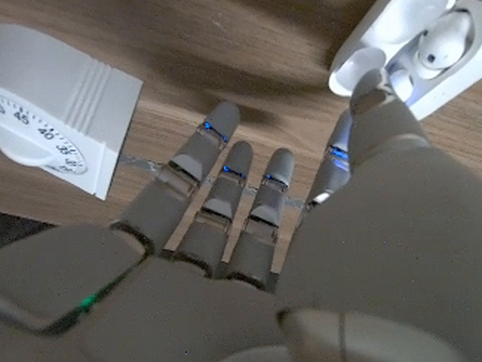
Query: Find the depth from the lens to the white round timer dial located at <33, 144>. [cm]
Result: The camera is 18.1 cm from the white round timer dial located at <33, 144>.
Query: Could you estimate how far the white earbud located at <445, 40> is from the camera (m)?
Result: Its depth is about 0.119 m.
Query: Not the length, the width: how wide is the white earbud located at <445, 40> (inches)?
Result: Probably around 0.6 in.
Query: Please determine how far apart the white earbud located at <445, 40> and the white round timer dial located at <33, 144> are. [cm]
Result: approx 20.4 cm
